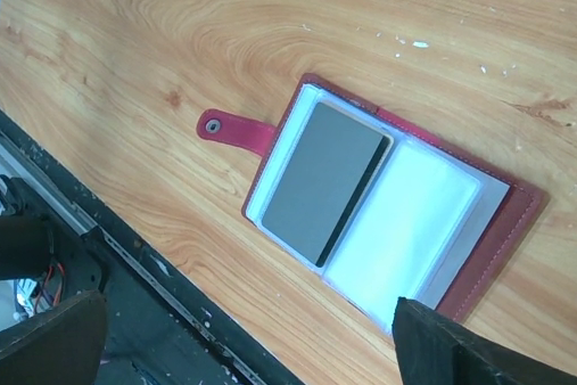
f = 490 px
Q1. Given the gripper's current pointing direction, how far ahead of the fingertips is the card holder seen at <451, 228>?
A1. approximately 3.2 in

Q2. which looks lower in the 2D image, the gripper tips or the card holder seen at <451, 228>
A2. the gripper tips

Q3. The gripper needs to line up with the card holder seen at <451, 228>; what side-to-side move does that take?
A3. right 3.9 in

